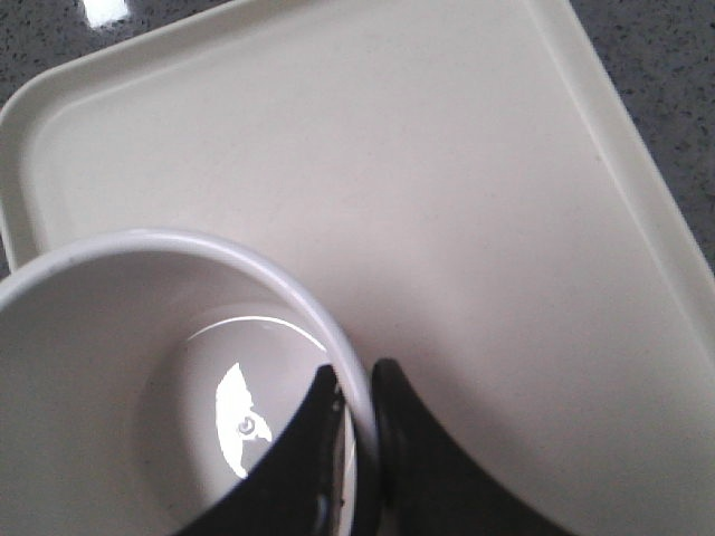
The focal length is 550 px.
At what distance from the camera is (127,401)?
6.46 inches

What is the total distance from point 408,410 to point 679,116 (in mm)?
178

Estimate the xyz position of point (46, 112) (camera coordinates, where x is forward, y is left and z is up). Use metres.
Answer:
(0.212, 0.118, 0.055)

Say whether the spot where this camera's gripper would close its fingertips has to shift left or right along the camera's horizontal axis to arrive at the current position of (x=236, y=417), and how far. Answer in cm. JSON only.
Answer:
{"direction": "left", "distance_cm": 4.1}

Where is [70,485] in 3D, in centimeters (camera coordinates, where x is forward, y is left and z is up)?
(14.0, 7.1, -5.8)

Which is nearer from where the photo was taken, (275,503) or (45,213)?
(275,503)

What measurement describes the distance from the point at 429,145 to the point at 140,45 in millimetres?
116

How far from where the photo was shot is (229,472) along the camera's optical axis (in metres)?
0.173

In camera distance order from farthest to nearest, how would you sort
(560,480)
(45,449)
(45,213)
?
1. (45,213)
2. (560,480)
3. (45,449)

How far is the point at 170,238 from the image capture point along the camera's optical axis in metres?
0.111

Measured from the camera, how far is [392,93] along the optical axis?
21.2 centimetres

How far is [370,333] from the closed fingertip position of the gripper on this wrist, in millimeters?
79

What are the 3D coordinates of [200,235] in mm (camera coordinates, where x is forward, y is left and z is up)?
(113, 32, 4)

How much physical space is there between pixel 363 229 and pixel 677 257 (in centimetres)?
10.9

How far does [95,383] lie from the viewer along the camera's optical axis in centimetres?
14.8

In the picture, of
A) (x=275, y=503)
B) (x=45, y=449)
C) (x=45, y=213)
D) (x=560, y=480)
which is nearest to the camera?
(x=275, y=503)

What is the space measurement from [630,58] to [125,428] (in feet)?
0.719

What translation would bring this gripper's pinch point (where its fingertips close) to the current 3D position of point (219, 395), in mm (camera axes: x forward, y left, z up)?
(62, 46, -13)

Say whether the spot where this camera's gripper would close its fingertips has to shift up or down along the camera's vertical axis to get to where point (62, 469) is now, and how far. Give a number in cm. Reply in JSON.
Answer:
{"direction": "down", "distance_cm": 2.1}

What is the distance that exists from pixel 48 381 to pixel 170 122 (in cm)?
11.6

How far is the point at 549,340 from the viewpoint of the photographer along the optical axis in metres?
0.192

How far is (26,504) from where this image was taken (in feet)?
0.413

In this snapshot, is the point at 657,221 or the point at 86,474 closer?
the point at 86,474

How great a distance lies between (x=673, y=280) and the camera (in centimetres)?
19.2

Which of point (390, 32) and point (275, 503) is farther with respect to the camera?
point (390, 32)

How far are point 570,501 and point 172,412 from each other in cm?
13.2

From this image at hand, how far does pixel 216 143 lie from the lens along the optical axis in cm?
21.1
